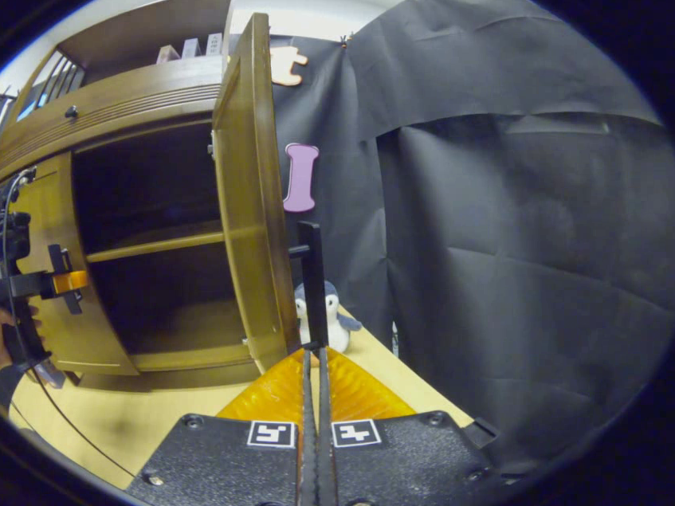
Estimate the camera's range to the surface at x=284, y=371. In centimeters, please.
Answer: 11.1
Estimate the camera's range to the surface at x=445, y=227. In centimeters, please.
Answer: 70.8
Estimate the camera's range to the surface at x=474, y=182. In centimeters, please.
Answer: 60.2
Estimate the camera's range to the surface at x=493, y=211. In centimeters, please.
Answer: 56.8
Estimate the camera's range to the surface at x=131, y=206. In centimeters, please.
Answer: 49.0
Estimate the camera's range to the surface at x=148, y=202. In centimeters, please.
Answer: 51.0
